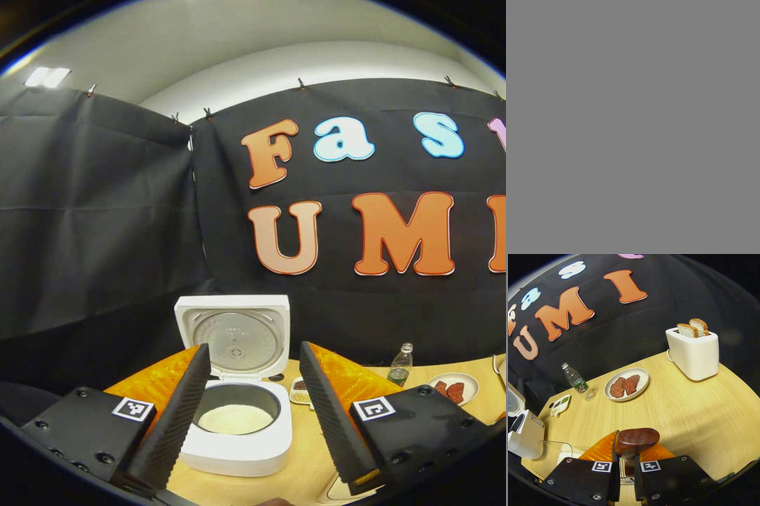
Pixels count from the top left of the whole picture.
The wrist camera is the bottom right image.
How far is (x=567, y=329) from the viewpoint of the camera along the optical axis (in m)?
0.525

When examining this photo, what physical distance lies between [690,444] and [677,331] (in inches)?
15.55

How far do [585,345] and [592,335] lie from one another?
3.39 inches

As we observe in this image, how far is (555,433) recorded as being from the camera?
378 millimetres

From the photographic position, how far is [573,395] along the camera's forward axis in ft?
2.041

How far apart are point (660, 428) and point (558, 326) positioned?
0.776 metres

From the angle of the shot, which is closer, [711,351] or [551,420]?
[711,351]

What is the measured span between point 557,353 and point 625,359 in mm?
479

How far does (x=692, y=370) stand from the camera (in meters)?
0.305

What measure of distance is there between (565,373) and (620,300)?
1.628 ft

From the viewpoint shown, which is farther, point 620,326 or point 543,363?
point 543,363

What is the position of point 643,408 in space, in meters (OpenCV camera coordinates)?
(0.030, 0.101, 0.341)

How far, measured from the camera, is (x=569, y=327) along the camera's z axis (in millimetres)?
521

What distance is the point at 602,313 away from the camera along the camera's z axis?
49.0 cm

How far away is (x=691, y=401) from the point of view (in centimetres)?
28.4

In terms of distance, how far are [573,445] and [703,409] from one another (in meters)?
0.436

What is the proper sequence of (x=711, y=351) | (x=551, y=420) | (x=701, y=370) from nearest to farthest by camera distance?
(x=711, y=351) < (x=701, y=370) < (x=551, y=420)

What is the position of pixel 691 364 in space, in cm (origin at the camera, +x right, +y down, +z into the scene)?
(16.6, -5.1, 29.3)

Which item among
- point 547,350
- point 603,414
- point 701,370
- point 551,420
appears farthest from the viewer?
point 547,350

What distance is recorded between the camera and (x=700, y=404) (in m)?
0.264

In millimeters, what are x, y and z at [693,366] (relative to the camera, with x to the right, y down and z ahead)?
(172, -44, 293)

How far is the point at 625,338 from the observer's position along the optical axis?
59.6 cm
